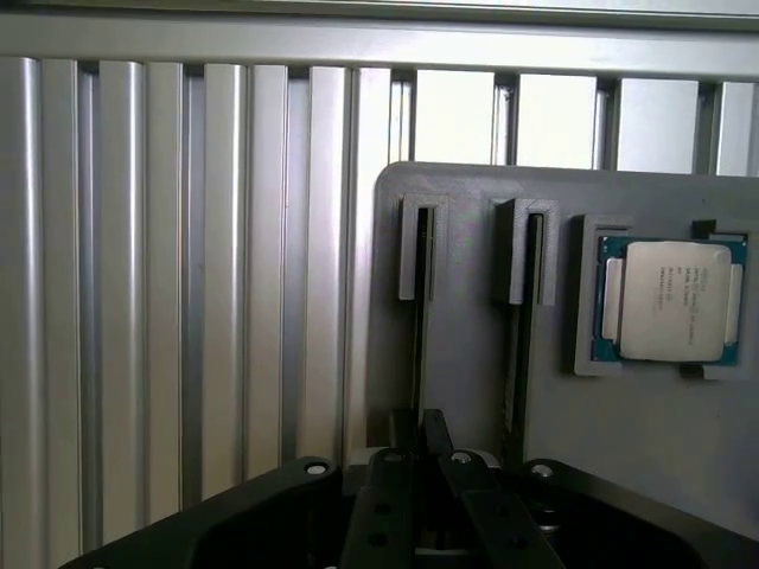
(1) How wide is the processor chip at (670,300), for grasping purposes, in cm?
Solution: Approximately 5.0 centimetres
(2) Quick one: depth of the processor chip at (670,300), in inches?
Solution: Approximately 6.3 inches
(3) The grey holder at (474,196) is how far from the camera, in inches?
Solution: Approximately 6.8 inches
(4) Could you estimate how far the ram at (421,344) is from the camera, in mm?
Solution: Approximately 161 millimetres
